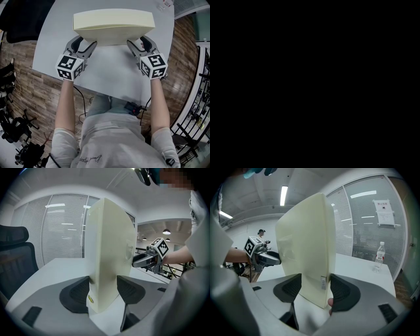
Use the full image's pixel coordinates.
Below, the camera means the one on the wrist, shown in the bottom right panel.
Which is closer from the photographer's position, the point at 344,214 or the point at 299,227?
the point at 299,227

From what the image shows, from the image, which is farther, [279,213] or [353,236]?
[279,213]

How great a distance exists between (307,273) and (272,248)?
12.194 ft

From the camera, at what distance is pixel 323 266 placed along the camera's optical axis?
0.079 m

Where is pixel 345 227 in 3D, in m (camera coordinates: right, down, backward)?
(0.690, -0.525, -0.957)

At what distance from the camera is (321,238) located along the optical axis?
2.76 inches

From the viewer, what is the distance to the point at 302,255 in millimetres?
98

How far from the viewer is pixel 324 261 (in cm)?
7.7

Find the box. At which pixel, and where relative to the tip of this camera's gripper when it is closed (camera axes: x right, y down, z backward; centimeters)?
(308, 250), offset (-0.4, -5.5, 1.9)

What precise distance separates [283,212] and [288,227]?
160.59 inches

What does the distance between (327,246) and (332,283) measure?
0.065 meters

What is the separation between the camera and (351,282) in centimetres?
4.7

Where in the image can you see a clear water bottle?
[379,256]

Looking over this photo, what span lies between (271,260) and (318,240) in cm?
20.5

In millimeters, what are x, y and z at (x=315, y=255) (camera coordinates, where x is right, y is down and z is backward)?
(0, 7, -83)

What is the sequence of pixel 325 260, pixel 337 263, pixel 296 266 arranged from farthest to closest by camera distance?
1. pixel 337 263
2. pixel 296 266
3. pixel 325 260

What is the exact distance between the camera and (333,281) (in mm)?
74

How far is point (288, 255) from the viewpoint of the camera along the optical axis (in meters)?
0.125

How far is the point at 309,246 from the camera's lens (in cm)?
8.4
